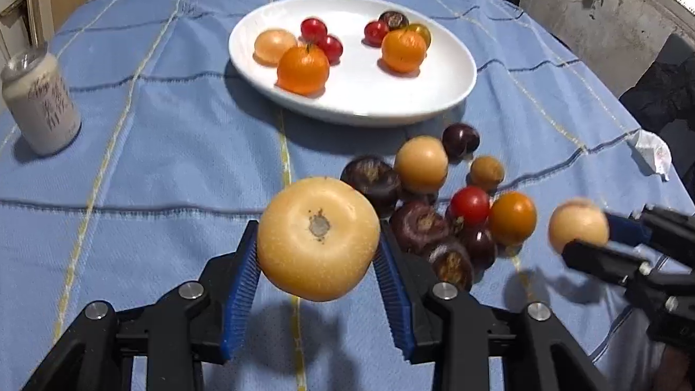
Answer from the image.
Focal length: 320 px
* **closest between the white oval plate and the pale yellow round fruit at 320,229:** the pale yellow round fruit
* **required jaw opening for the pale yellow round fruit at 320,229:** 1.5 in
